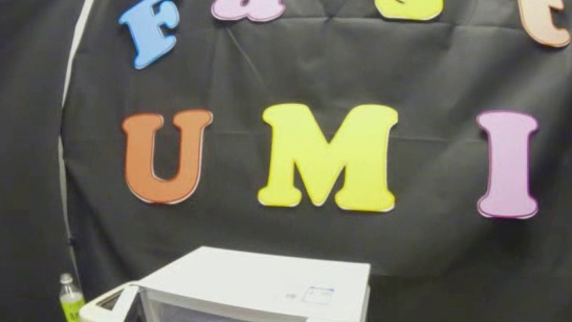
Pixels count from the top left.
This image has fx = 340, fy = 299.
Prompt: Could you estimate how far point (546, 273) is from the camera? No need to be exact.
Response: Maybe 66 centimeters.

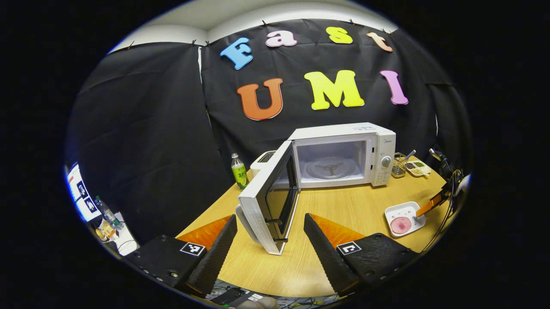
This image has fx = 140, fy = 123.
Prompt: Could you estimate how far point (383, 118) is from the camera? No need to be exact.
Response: Maybe 64 centimeters.

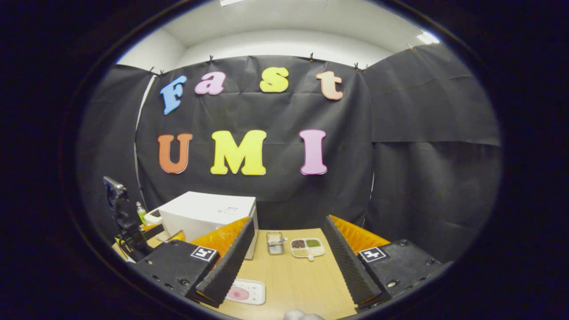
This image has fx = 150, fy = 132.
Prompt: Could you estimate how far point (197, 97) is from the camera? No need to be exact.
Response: Maybe 77 centimeters.

